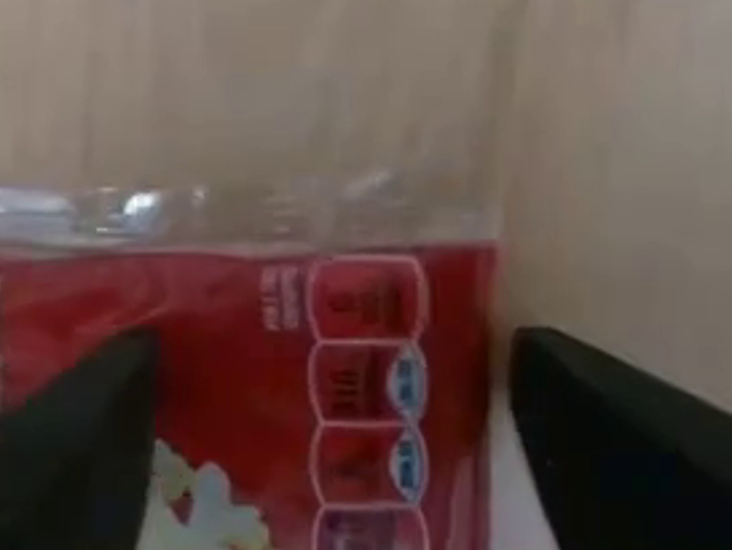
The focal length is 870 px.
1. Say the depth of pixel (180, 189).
4.2 inches from the camera.
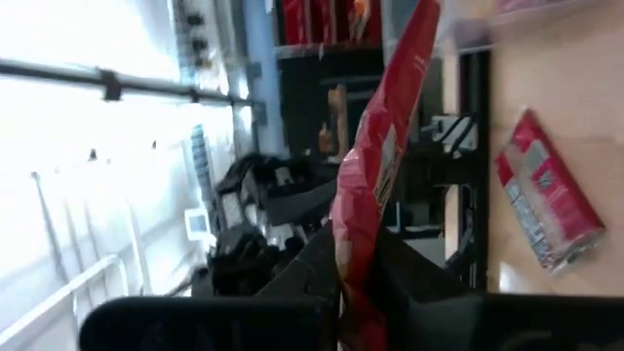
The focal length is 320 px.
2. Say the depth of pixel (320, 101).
165.9 inches from the camera.
